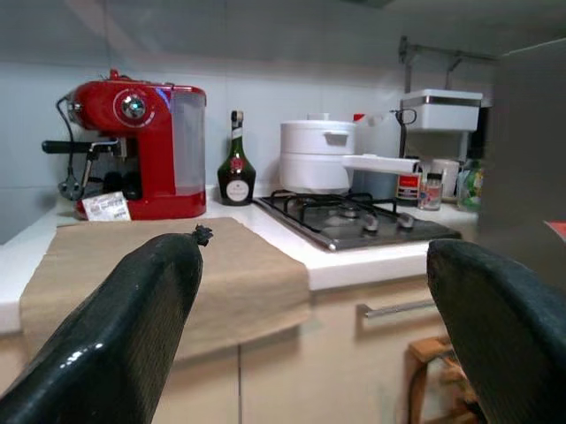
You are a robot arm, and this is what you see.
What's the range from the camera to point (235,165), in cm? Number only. 89.3
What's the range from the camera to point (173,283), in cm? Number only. 8.0
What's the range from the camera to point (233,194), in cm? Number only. 89.8
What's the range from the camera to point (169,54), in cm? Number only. 88.8
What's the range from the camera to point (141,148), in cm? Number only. 70.8
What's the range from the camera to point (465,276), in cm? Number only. 8.0
